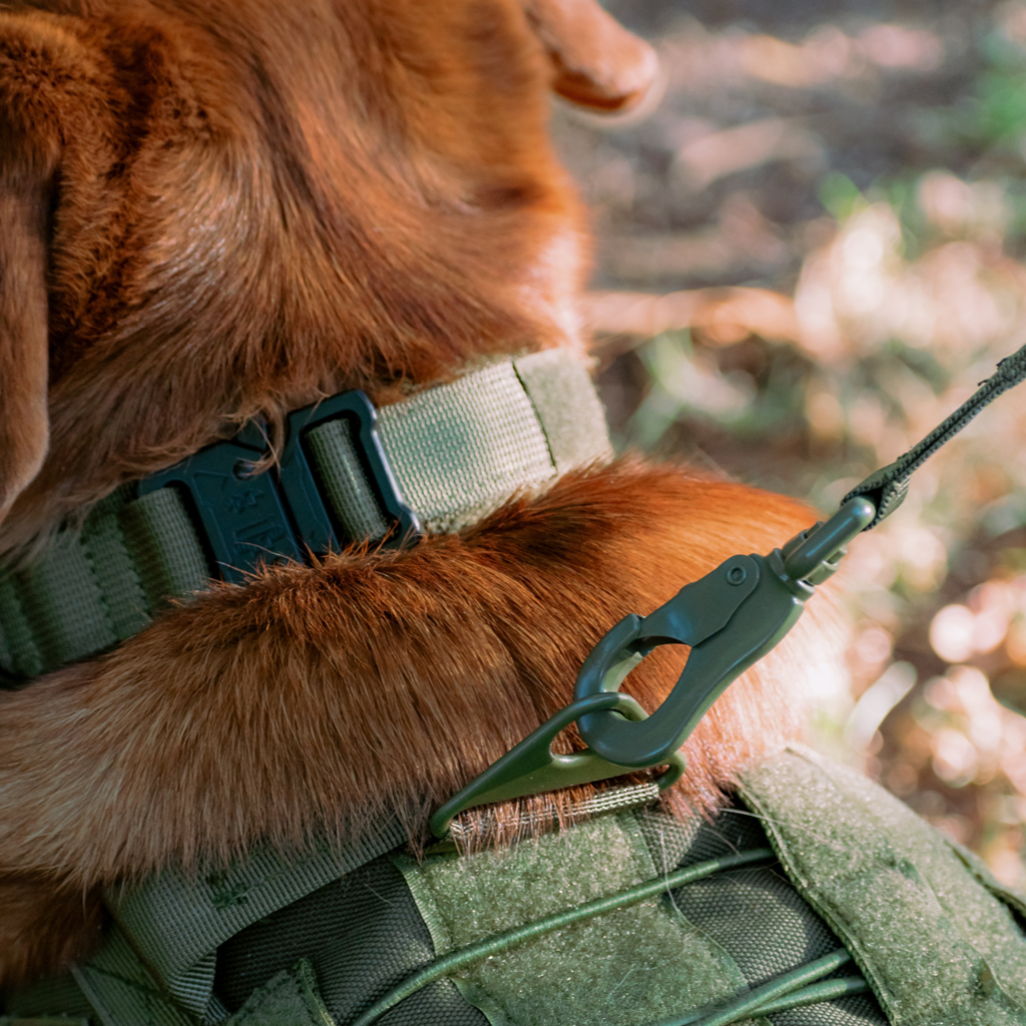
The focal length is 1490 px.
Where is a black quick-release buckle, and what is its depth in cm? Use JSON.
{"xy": [281, 493], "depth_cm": 41.6}
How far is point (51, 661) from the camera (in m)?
0.425
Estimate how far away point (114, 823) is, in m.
0.395
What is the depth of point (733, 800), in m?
0.439
